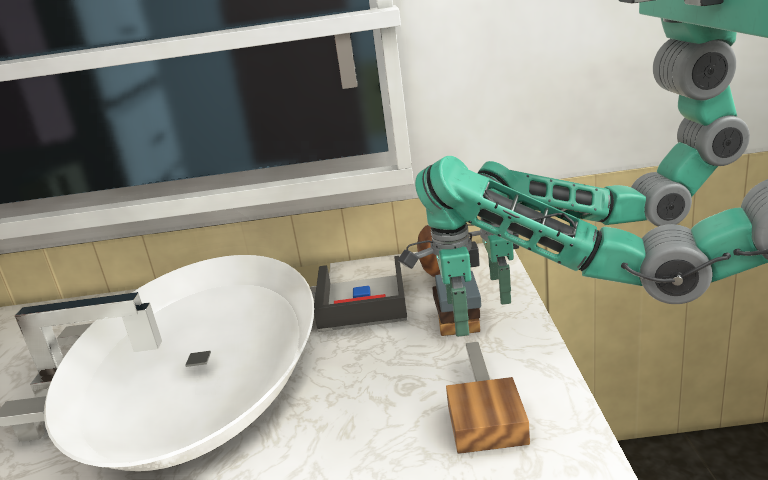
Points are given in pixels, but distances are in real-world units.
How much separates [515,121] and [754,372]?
1.328 metres

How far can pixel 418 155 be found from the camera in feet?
6.396

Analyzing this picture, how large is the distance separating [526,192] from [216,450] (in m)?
0.832

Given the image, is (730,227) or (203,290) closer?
(730,227)

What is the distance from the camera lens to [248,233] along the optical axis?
6.649 feet

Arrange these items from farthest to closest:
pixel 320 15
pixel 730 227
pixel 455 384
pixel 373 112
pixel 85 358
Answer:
pixel 373 112, pixel 320 15, pixel 85 358, pixel 455 384, pixel 730 227

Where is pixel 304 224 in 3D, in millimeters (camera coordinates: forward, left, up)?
(2021, 252, 49)

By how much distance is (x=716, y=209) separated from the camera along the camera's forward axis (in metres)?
2.050

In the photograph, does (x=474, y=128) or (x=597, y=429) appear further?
(x=474, y=128)

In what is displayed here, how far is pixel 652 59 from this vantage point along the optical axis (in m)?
1.858

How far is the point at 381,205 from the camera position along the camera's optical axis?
2004mm

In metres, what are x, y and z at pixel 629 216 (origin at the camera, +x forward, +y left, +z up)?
(1.357, -0.523, 0.050)

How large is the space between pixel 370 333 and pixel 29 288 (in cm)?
120.3

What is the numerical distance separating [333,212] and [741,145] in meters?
1.142

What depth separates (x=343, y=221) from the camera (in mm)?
2022

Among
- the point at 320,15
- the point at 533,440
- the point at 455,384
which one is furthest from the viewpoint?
the point at 320,15

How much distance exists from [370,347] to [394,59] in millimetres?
766

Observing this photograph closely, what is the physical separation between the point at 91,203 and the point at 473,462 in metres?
1.431

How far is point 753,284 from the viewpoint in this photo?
2166mm

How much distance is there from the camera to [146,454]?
4.192ft

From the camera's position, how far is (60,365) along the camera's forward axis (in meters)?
1.468

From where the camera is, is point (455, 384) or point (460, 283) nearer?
point (460, 283)

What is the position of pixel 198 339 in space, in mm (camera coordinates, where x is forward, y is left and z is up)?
(1707, 497, -267)
